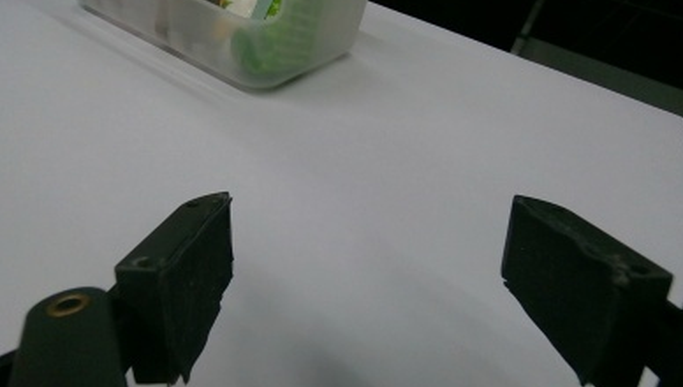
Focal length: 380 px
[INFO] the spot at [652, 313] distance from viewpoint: 6.8 cm
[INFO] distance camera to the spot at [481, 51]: 39.6 cm
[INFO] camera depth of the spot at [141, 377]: 6.8 cm
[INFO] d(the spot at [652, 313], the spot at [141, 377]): 9.1 cm
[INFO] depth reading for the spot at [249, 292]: 14.8 cm
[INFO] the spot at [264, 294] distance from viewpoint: 14.9 cm
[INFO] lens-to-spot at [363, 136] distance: 24.3 cm
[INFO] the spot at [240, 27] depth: 22.2 cm
